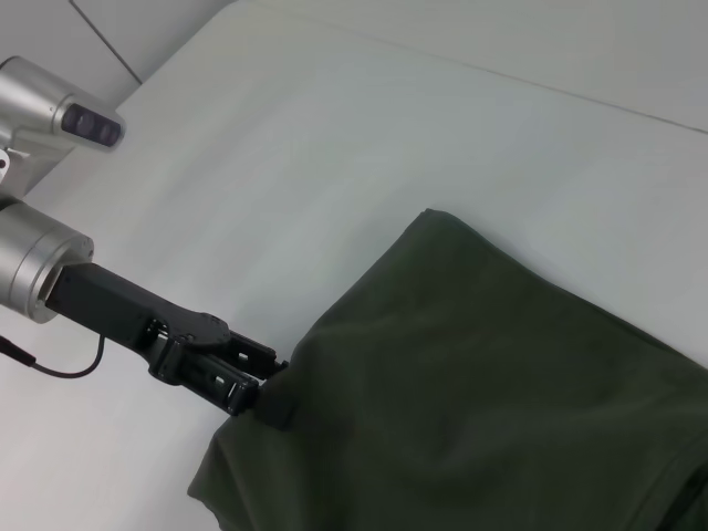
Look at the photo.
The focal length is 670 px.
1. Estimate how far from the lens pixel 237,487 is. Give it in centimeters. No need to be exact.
I'd estimate 41 cm.
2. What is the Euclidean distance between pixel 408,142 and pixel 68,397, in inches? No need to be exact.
Around 14 in.
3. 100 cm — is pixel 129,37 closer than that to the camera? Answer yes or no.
Yes.
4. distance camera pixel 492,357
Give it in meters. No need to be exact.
It's 0.40 m away.
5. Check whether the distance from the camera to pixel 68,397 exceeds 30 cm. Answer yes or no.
Yes.
